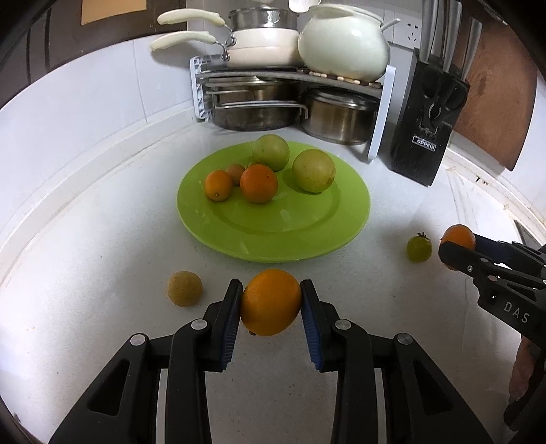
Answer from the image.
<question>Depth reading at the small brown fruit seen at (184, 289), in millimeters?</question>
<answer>141 mm</answer>
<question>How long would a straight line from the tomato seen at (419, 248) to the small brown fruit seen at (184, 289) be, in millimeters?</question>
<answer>213 mm</answer>
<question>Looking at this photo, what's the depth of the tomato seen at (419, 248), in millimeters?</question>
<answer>169 mm</answer>
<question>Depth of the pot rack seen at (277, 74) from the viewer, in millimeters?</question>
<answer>276 mm</answer>
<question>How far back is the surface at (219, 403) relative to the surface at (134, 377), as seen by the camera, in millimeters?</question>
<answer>59 mm</answer>
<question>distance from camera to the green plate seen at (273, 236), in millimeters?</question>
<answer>191 mm</answer>
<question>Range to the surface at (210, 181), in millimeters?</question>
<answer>215 mm</answer>
